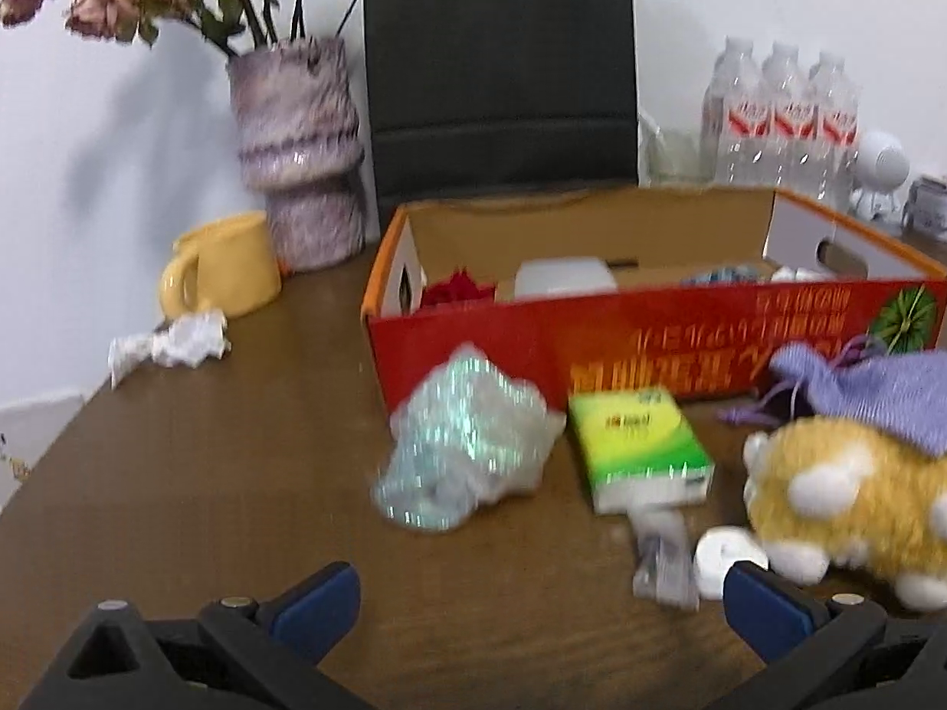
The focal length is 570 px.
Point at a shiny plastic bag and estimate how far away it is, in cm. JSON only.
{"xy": [462, 449], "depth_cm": 20.4}
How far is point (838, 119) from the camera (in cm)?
54.8
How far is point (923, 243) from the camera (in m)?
0.59
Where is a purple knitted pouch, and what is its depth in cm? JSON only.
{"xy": [921, 394], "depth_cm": 18.6}
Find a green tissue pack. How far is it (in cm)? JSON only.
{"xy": [638, 449], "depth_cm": 23.7}
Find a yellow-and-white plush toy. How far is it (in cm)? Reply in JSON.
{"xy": [883, 511], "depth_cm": 16.6}
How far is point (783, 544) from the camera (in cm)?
18.7
